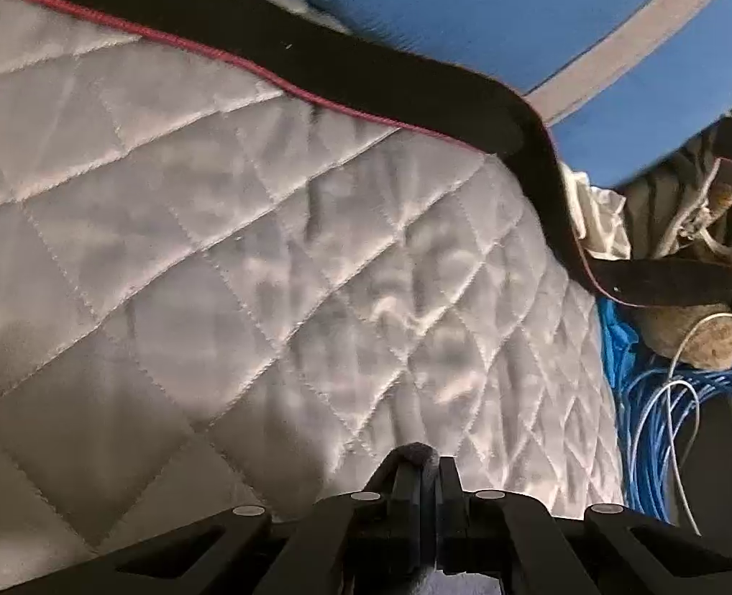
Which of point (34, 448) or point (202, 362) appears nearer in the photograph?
point (34, 448)

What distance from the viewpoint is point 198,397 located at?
146mm

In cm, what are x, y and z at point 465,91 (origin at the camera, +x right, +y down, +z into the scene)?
(5.3, -11.5, 28.0)

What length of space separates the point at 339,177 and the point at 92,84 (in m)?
0.115

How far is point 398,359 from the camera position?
0.219m

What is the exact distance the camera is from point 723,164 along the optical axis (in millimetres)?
423

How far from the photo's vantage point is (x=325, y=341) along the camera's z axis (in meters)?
0.194

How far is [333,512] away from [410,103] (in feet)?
0.720

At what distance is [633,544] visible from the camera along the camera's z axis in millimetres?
72

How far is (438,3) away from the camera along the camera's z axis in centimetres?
26.4

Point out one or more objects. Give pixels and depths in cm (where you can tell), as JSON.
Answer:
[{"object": "black strap", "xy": [255, 39], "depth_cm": 20.8}, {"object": "bare quilted bed cover", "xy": [176, 261], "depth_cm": 15.8}, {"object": "grey fleece garment", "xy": [420, 455]}]

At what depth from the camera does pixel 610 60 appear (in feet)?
1.056

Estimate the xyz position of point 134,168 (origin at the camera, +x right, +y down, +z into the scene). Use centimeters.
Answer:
(-7.3, -4.1, 15.6)

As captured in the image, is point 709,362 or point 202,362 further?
point 709,362

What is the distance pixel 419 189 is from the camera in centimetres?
26.0

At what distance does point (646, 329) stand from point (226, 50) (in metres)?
0.438

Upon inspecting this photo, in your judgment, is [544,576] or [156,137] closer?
[544,576]

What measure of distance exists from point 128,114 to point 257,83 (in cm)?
6.8
